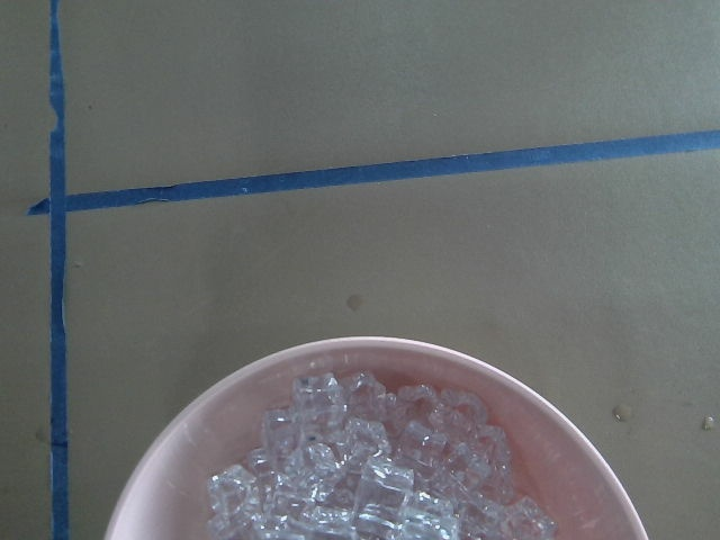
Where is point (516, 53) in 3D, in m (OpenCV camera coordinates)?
(0.089, -0.124, 0.299)

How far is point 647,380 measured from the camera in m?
0.276

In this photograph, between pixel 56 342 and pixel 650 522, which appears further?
pixel 56 342

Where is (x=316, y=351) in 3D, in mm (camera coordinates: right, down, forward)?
(-17, 31, 195)

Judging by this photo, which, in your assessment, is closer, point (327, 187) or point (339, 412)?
point (339, 412)

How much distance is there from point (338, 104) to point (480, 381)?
0.604 ft

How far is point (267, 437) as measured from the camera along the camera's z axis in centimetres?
24.6

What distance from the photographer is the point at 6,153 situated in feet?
1.043

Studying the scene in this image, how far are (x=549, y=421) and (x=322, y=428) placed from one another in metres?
0.103

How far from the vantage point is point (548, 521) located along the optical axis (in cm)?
23.6

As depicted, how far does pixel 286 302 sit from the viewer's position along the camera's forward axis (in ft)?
0.971

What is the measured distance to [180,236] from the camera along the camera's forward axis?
30.4 cm

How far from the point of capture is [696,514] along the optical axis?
268 millimetres

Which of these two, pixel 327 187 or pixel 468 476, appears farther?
pixel 327 187

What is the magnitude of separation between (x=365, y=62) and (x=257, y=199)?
4.04 inches

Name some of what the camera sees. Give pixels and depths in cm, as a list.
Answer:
- ice (377, 473): 23.8 cm
- bowl (203, 428): 21.2 cm

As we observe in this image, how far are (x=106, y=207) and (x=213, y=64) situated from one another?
10.7cm

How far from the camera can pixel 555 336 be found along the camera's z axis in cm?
28.2
